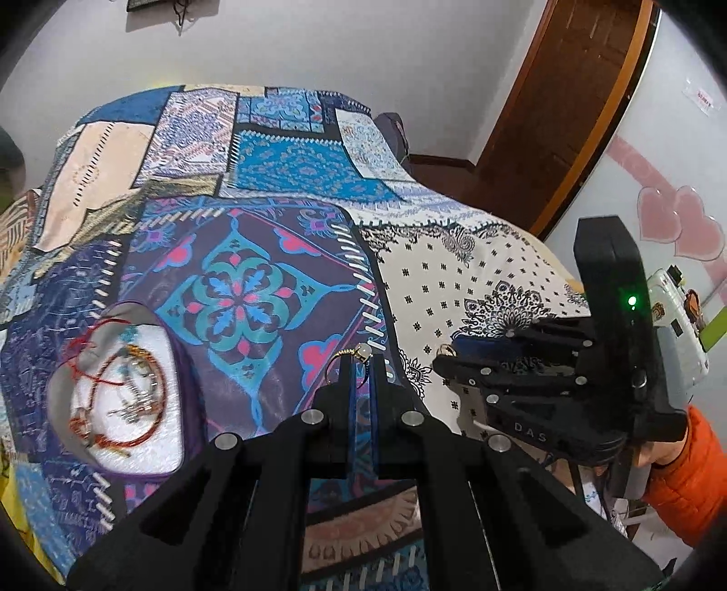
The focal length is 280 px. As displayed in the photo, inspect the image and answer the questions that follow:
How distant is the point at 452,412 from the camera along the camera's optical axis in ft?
0.58

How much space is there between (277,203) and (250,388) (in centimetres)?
16.9

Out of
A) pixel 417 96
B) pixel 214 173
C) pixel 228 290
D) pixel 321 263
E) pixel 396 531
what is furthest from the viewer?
pixel 417 96

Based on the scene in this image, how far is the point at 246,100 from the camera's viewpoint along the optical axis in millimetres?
463

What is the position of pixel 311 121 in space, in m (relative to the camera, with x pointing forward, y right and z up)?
(0.514, -0.114, 0.370)

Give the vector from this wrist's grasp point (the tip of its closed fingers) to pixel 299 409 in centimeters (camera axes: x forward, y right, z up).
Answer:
(2.0, -3.8, -3.4)

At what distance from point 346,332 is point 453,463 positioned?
13.3 cm

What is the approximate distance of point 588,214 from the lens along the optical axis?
32.33 inches

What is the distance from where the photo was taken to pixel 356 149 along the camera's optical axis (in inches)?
20.78

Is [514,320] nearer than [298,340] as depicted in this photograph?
No

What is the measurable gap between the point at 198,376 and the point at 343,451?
0.12 metres

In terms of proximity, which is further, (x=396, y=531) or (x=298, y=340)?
(x=298, y=340)

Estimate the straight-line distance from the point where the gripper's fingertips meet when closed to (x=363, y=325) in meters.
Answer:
0.06

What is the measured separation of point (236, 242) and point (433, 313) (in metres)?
0.17

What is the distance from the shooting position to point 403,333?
0.676ft

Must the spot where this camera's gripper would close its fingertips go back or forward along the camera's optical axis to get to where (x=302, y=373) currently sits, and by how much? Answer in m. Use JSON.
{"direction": "forward", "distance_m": 0.032}

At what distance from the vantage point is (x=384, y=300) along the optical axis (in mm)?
209

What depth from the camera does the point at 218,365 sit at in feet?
0.48

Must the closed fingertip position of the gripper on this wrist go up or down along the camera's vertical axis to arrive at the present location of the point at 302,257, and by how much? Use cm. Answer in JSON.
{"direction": "up", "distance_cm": 6.1}

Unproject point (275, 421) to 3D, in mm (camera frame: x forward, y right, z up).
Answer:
(140, -50, -73)

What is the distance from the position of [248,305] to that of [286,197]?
0.15 m

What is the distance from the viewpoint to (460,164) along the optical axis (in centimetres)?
197.4

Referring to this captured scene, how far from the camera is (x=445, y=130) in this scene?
1648 mm

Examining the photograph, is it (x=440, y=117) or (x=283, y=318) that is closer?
(x=283, y=318)

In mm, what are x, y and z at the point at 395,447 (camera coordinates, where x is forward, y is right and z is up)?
(69, 9, -43)

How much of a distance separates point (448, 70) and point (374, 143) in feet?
4.30

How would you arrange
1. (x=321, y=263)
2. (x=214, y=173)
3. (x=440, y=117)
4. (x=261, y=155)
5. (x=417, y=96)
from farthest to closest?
(x=440, y=117) > (x=417, y=96) > (x=261, y=155) > (x=214, y=173) > (x=321, y=263)
